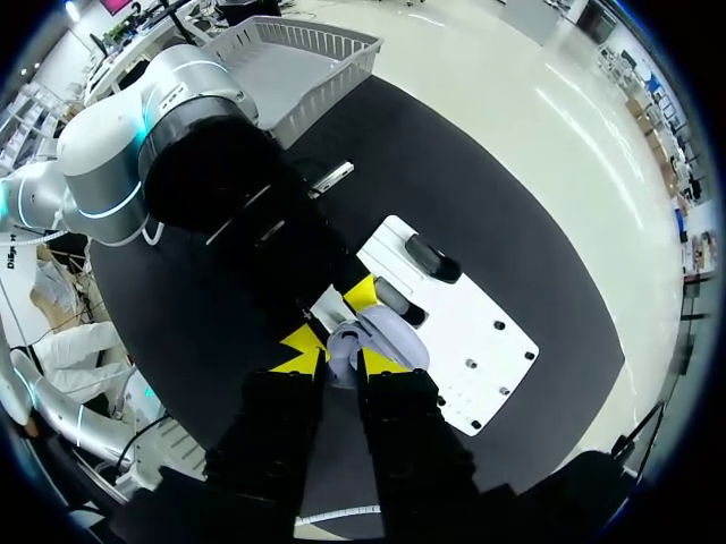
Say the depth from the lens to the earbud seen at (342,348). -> about 124 millimetres
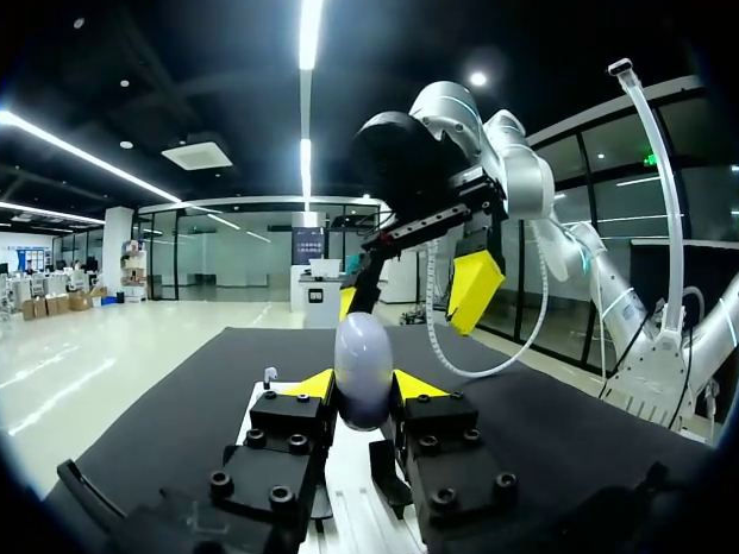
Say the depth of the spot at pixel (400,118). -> about 159 millimetres
